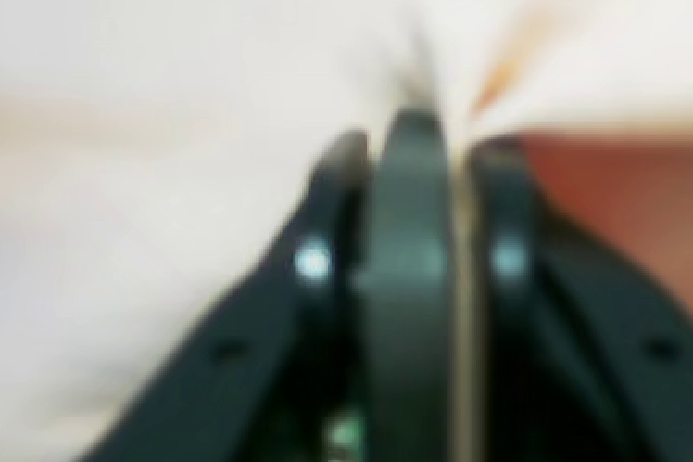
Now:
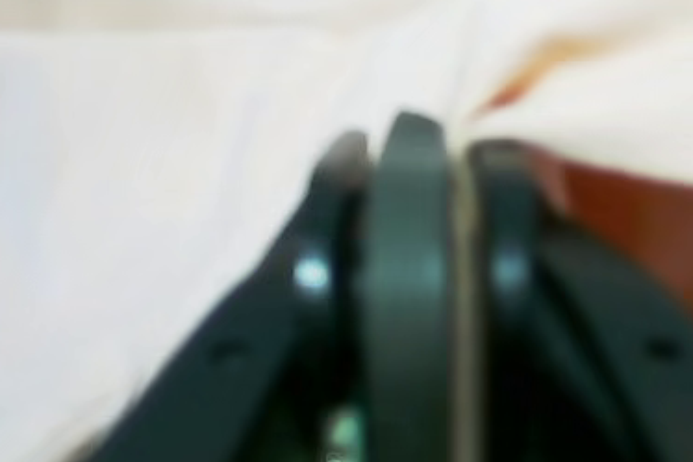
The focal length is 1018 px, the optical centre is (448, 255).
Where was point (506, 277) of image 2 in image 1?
on the gripper
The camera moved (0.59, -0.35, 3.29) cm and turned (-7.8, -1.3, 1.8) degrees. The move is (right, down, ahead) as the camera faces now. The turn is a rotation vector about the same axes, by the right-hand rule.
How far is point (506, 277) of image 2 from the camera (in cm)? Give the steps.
Same point in image 1: it moves with the camera, so can't triangulate
Estimated depth ≈ 9.8 cm
